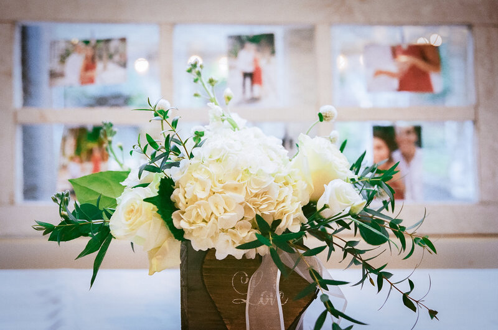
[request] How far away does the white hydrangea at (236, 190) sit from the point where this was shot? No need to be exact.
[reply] 37 cm.
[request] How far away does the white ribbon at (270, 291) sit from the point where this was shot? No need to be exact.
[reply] 39 cm.
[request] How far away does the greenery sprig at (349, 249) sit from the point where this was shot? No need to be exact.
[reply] 39 cm.
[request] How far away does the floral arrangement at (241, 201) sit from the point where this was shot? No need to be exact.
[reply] 36 cm.
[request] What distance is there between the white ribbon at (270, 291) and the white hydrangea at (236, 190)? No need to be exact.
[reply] 11 cm.
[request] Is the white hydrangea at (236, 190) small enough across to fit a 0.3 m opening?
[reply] Yes.
